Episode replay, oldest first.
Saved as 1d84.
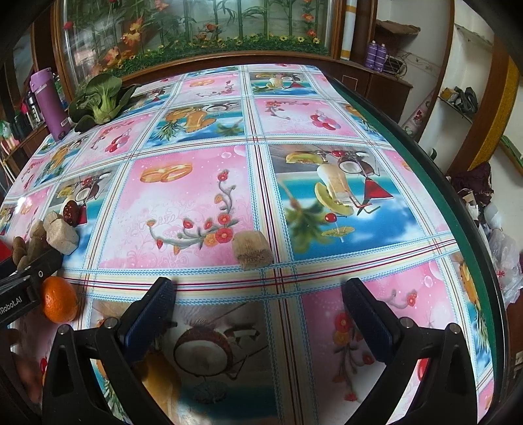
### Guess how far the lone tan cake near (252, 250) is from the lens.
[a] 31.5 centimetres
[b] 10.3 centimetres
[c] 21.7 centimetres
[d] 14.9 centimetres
b

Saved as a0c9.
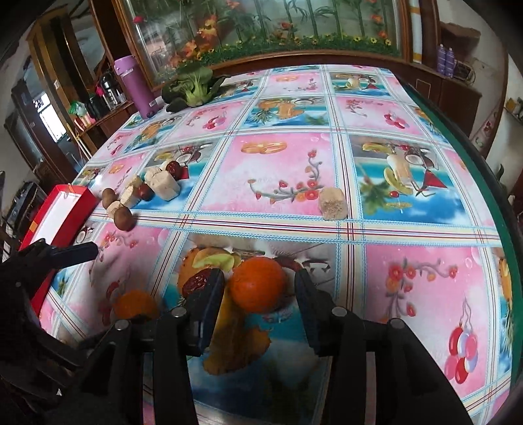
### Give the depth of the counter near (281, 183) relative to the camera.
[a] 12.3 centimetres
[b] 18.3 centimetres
b

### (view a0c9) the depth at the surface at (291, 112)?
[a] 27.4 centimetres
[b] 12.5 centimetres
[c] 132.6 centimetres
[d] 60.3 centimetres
a

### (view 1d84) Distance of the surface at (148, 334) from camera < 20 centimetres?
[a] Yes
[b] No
a

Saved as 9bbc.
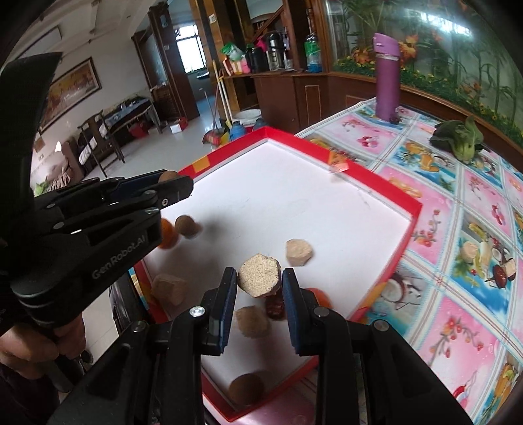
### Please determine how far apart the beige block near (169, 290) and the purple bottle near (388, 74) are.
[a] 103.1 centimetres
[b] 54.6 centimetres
b

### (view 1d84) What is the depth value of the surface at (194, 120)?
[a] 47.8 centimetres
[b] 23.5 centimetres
b

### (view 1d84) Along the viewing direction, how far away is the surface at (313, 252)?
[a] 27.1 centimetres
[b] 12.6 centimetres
b

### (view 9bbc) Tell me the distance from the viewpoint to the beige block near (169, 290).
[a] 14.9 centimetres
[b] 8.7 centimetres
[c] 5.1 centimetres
a

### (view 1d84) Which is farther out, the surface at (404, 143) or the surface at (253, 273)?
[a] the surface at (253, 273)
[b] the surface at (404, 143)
b

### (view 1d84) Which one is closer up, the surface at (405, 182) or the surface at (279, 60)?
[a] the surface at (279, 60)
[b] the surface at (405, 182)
b

